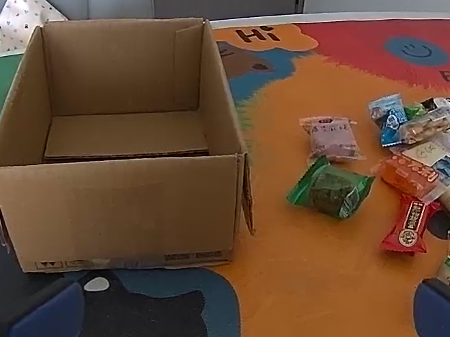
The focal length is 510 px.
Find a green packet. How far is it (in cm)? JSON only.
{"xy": [334, 190], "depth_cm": 37.7}
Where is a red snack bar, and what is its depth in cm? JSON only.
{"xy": [406, 237], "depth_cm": 36.2}
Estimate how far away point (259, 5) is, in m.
2.227
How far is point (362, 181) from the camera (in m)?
0.390
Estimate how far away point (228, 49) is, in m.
0.621
